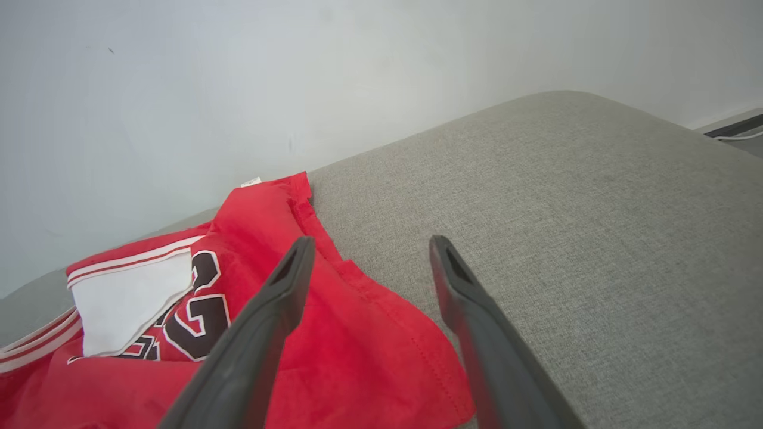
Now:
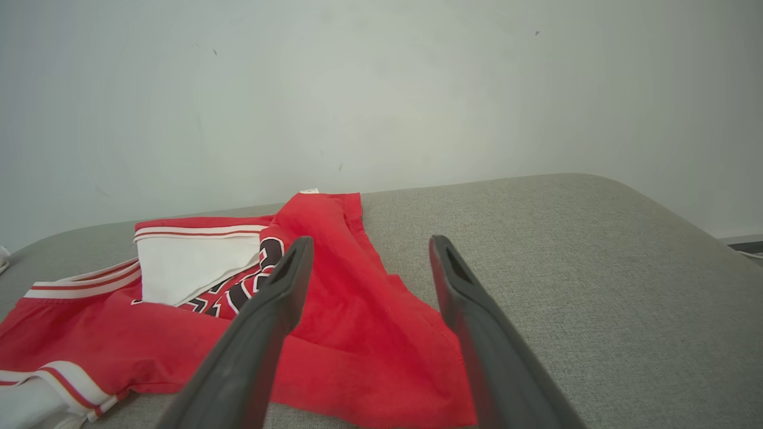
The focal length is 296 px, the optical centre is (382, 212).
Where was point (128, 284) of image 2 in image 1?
[70, 338]
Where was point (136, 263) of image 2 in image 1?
[74, 313]
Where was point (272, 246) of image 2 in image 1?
[203, 262]
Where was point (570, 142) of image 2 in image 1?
[527, 59]
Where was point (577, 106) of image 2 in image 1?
[527, 17]
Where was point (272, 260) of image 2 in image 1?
[204, 279]
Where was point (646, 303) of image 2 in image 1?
[631, 227]
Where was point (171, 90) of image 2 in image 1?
[76, 106]
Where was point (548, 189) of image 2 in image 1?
[508, 118]
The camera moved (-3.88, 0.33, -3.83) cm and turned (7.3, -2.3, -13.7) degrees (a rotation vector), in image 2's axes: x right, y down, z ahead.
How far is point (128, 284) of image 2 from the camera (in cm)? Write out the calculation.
In image 1: (70, 338)
Lens distortion: too large to triangulate
Depth ≈ 29.2 cm
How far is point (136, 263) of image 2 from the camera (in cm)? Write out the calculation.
In image 1: (74, 313)
Lens distortion: too large to triangulate
Depth ≈ 30.8 cm
